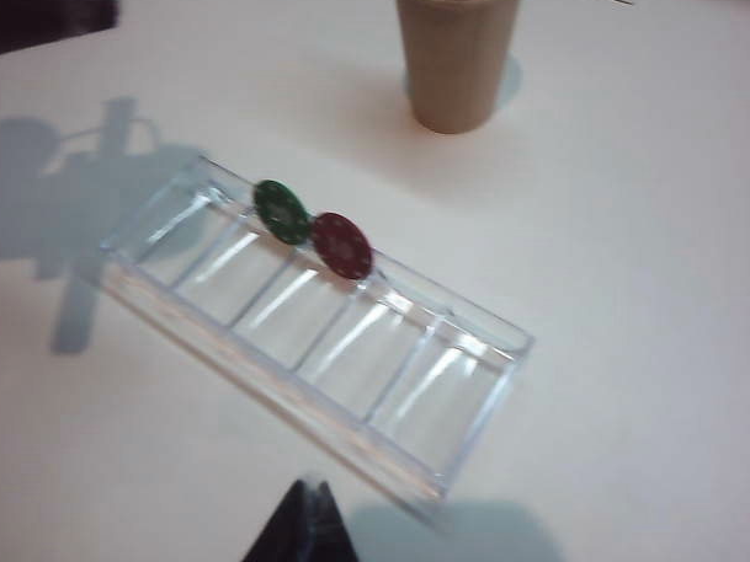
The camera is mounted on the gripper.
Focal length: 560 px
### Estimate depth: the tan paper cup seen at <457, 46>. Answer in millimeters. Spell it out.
two hundred eighty millimetres

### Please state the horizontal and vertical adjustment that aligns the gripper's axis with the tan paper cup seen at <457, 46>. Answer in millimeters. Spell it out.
fifty-one millimetres to the right, then twenty-eight millimetres up

